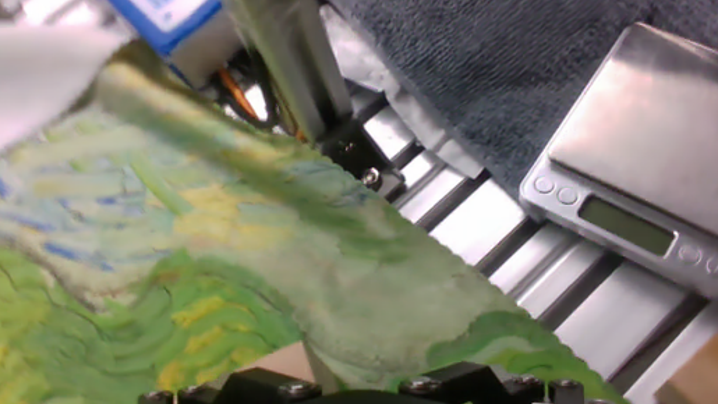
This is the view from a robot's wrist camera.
Looking at this photo, what's the depth of the point at (516, 160)?
Options: 748 mm | 341 mm | 3596 mm | 1640 mm
-> 341 mm
Looking at this photo, what's the depth of the point at (116, 209)?
Options: 372 mm | 654 mm | 1150 mm | 2022 mm
-> 372 mm
Looking at this photo, what's the depth of the point at (434, 162)?
Options: 358 mm | 181 mm
-> 358 mm
Looking at this photo, what's the depth of the point at (71, 20)?
Options: 316 mm | 451 mm
-> 451 mm
